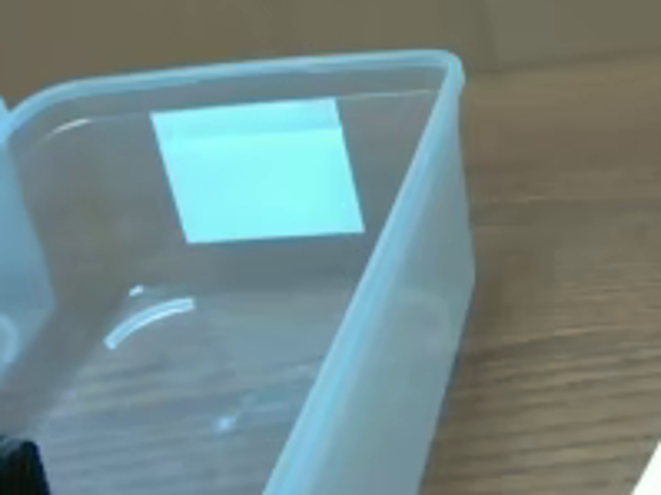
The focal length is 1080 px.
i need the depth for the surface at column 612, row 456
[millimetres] The depth is 350 mm.
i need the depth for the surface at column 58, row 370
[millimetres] The depth is 478 mm.
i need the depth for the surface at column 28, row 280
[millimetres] The depth is 489 mm.
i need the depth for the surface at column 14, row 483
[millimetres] The depth is 100 mm.
